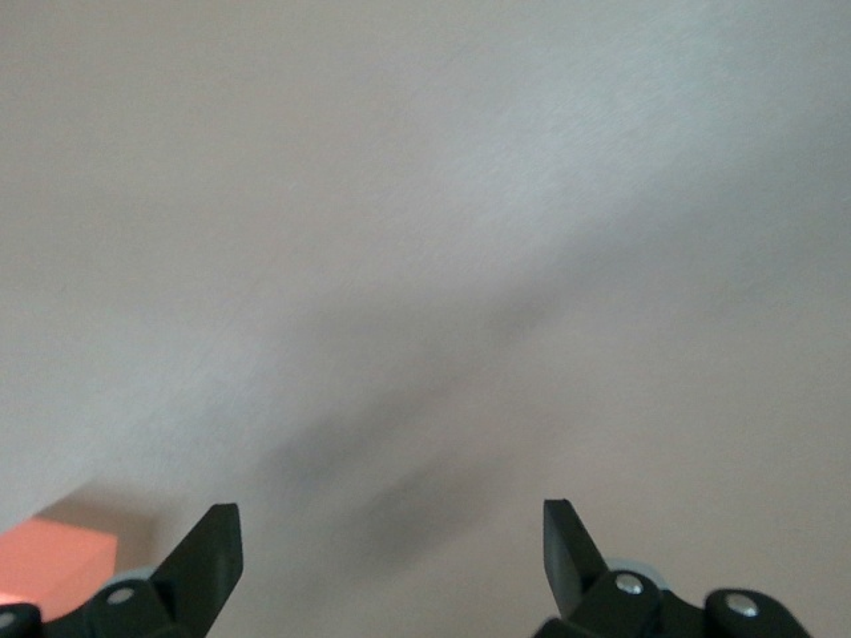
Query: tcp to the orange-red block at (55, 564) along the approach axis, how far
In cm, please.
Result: 12 cm.
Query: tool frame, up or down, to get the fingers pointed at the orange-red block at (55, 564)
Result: Down.
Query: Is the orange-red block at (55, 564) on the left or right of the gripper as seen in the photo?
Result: Left.
